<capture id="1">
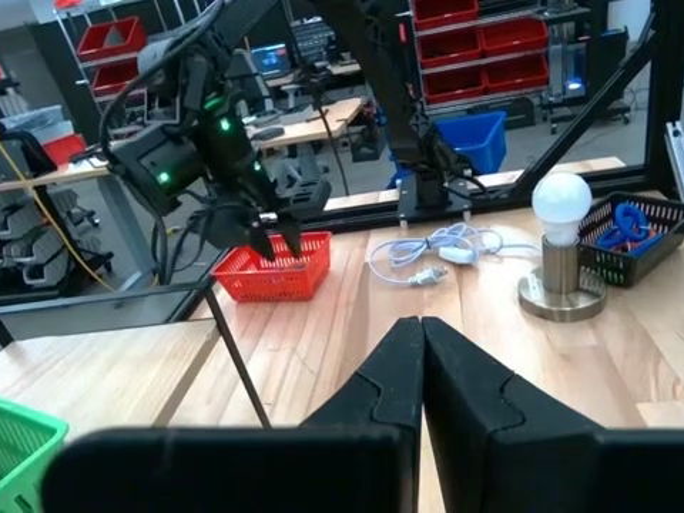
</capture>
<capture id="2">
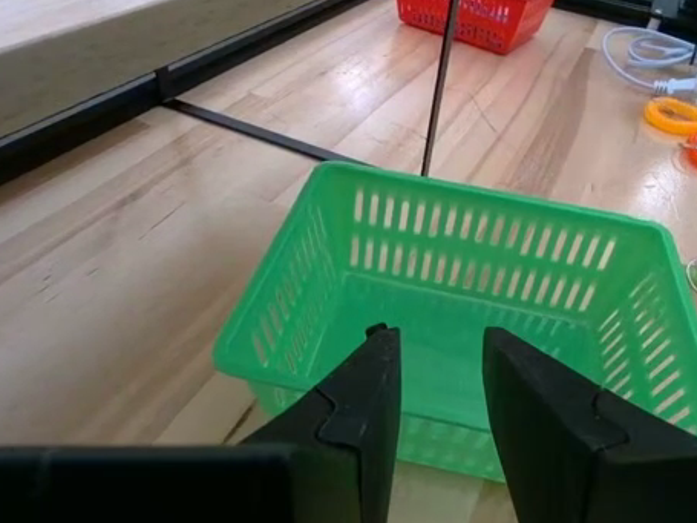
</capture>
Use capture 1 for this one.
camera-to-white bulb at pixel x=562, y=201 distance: 45.5 cm.
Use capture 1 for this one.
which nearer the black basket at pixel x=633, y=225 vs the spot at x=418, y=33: The black basket at pixel x=633, y=225.
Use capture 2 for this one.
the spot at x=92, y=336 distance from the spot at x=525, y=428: 20.6 cm.
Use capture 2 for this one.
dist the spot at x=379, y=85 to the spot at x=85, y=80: 35.7 cm.
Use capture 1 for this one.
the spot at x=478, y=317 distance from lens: 53.3 cm.
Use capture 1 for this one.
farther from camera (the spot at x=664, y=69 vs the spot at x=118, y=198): The spot at x=118, y=198.
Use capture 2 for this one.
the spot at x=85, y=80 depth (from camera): 9.4 cm.
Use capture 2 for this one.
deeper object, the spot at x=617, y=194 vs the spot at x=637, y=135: The spot at x=637, y=135.
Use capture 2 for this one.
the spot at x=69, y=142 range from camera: 34.0 cm.
